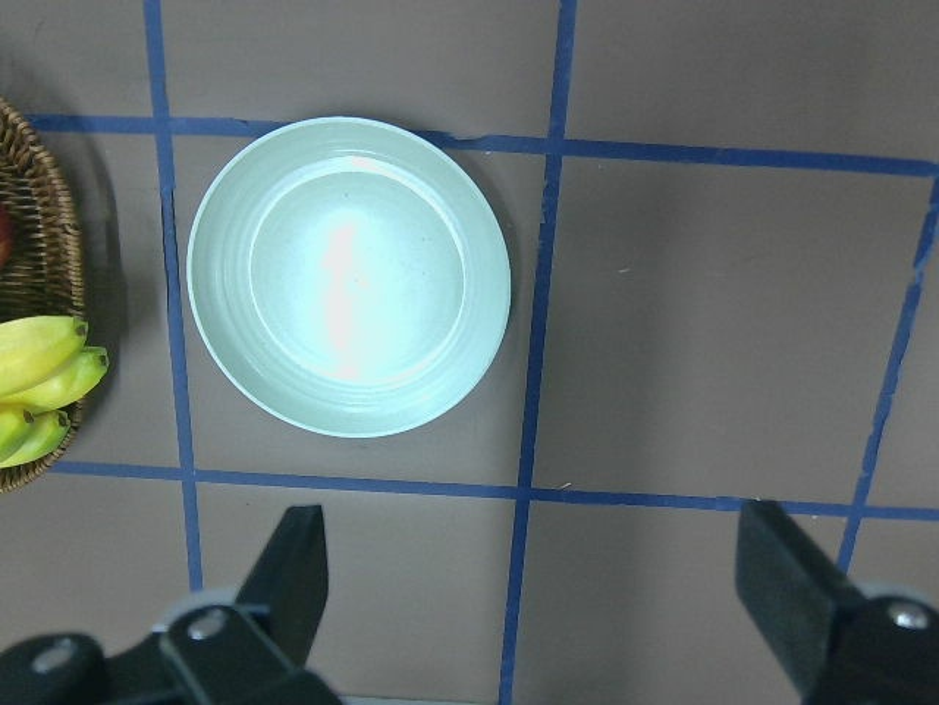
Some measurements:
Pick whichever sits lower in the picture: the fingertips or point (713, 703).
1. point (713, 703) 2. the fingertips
1.
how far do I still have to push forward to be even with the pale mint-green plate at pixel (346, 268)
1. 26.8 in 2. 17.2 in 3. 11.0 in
3.
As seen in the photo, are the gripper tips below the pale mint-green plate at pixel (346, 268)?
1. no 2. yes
2.
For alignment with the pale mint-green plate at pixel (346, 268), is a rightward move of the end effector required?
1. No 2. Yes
1.
